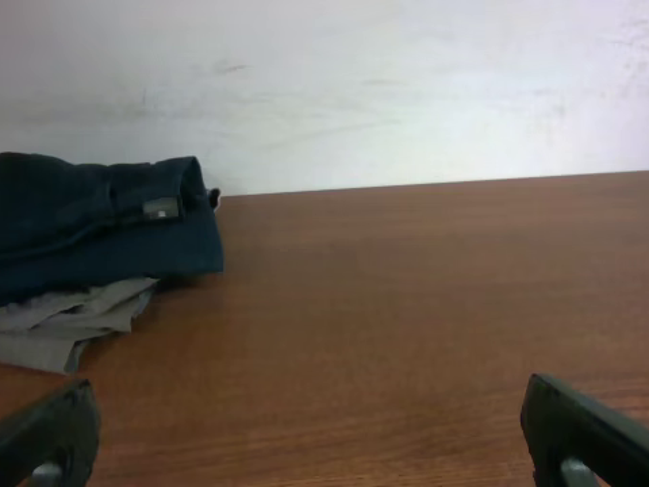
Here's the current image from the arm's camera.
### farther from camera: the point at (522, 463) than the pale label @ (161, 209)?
no

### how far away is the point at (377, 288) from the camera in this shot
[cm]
42.8

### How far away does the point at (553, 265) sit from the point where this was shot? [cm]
45.7

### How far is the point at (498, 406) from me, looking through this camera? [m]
0.305

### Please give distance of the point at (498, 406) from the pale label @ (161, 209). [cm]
31.1

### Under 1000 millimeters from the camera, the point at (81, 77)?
yes

